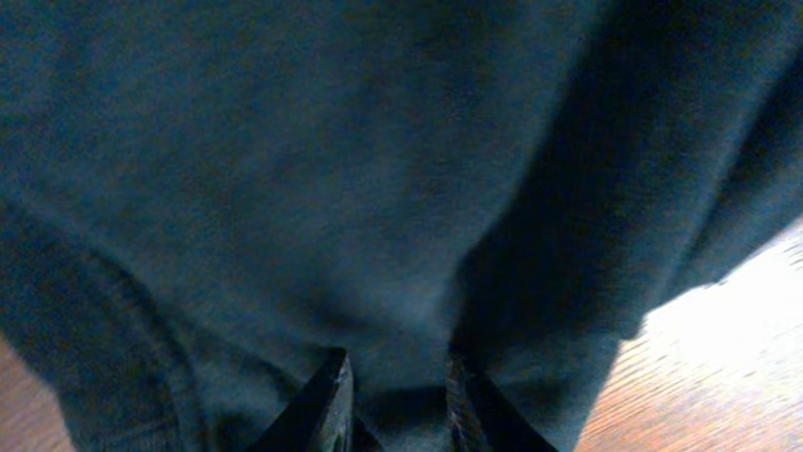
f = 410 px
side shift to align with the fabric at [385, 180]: Left 0.3 cm
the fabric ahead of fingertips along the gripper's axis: 1.3 cm
